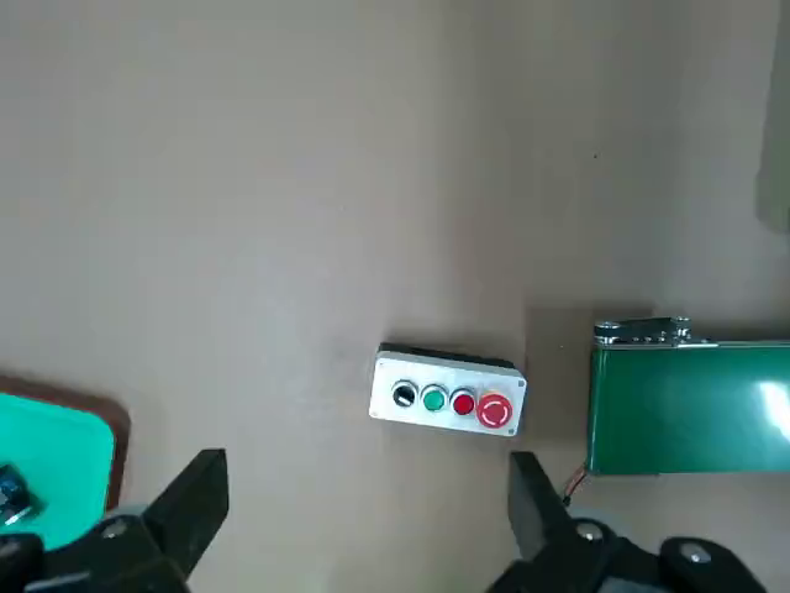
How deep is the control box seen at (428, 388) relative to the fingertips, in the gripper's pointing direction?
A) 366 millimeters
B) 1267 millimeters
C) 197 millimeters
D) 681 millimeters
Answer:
A
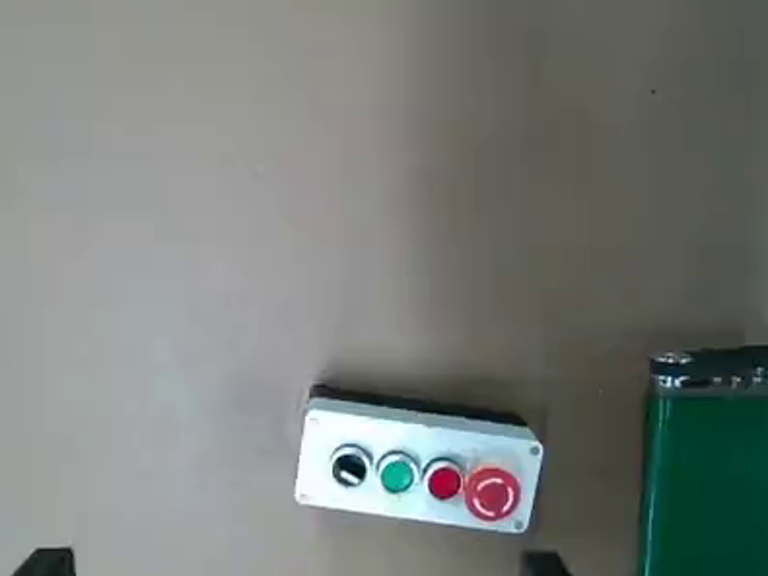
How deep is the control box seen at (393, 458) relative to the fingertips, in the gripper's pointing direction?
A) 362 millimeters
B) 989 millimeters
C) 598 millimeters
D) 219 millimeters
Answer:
A
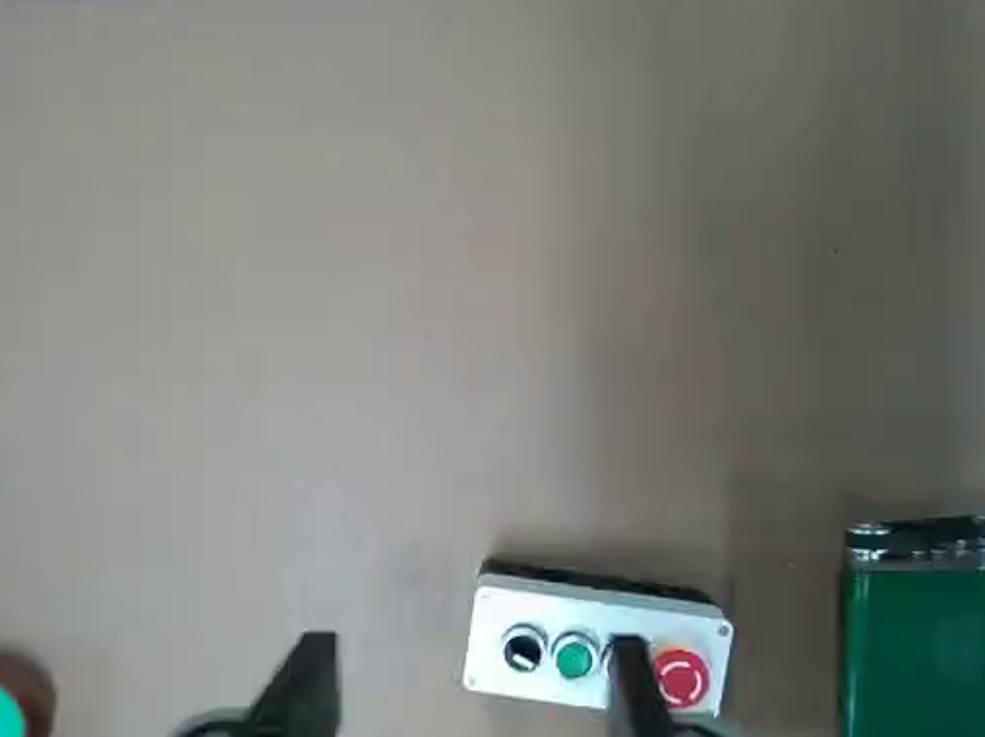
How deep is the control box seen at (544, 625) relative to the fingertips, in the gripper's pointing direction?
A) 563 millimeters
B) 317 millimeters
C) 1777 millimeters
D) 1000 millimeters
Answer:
B
